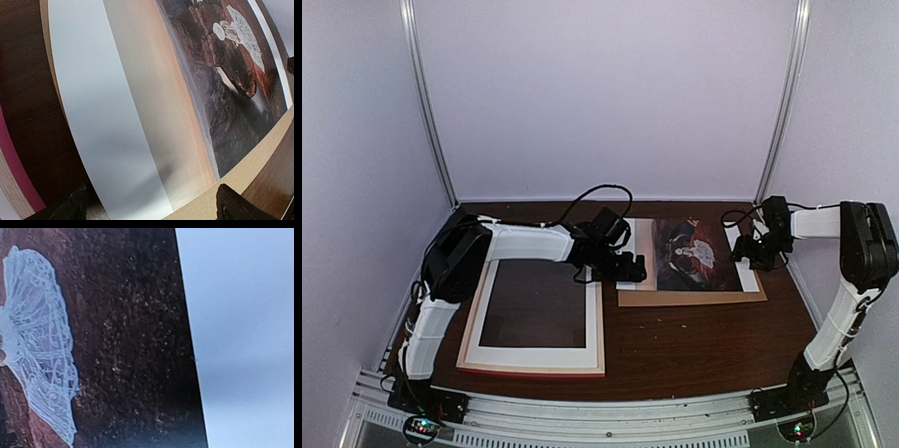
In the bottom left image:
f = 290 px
The nearer to the camera, of point column 286, row 352 and point column 166, row 425, is point column 286, row 352.
From the viewpoint, point column 113, row 299 is farther than point column 286, row 321 by approximately 3.3 cm.
Point column 125, row 238 lies at roughly 12.7 cm from the camera.
